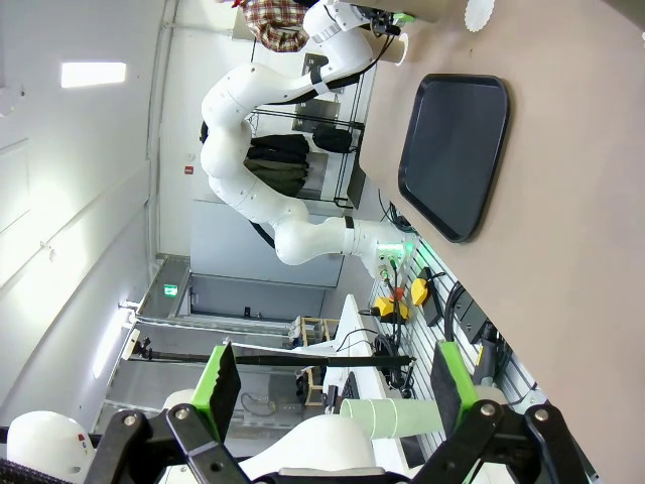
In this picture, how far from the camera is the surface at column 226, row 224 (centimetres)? I'd estimate 413.5 centimetres.
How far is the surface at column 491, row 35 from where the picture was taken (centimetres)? Close to 46.0 centimetres.
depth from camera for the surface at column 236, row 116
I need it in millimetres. 775 millimetres from the camera.
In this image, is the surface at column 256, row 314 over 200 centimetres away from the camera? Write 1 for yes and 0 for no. 1
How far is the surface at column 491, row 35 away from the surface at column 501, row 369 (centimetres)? Somewhere around 57.3 centimetres.
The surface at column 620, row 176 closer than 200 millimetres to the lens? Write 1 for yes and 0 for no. 0
